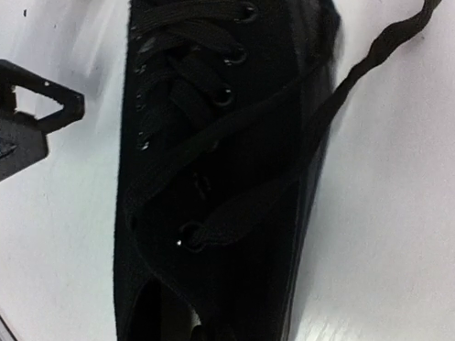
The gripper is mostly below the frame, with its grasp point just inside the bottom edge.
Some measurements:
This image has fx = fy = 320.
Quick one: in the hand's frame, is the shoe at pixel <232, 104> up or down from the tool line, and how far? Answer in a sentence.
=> The gripper should go 5.8 cm up.
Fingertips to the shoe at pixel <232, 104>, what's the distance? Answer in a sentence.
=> It measures 8.6 cm.
